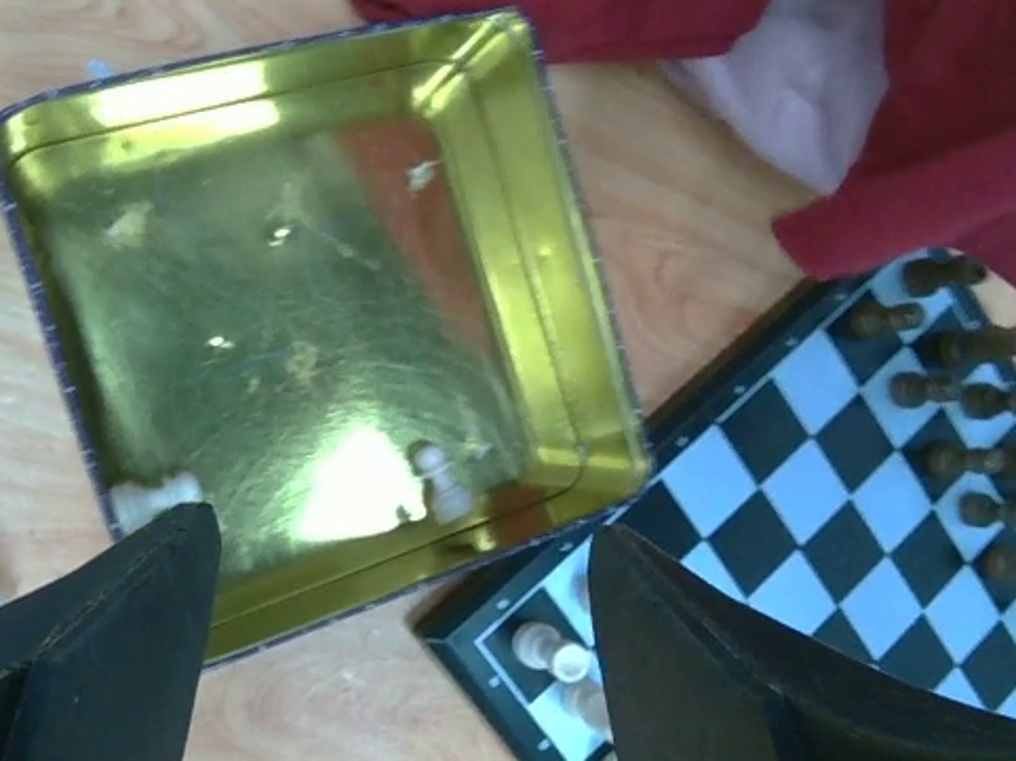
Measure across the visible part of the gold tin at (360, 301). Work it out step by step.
Physical span ≈ 18.1 cm
Endpoints: (67, 397), (586, 228)
Apparent span = √((586 - 67)² + (397 - 228)²) = 546 px
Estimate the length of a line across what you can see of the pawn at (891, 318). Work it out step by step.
Physical span ≈ 3.2 cm
Endpoints: (848, 318), (924, 318)
Apparent span = 924 - 848 = 76 px
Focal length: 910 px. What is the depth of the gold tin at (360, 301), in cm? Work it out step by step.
Depth = focal length × physical span / apparent span = 910 × 18.1 / 546 = 30.2 cm
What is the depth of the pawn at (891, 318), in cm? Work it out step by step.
Depth = focal length × physical span / apparent span = 910 × 3.2 / 76 = 38.3 cm
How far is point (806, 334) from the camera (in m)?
0.370
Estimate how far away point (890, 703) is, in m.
0.077
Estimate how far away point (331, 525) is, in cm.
32.6
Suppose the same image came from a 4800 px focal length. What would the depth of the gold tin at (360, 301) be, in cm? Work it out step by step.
Depth = focal length × physical span / apparent span = 4800 × 18.1 / 546 = 159.1 cm
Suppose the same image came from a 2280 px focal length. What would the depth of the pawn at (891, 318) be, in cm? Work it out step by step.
Depth = focal length × physical span / apparent span = 2280 × 3.2 / 76 = 96.0 cm
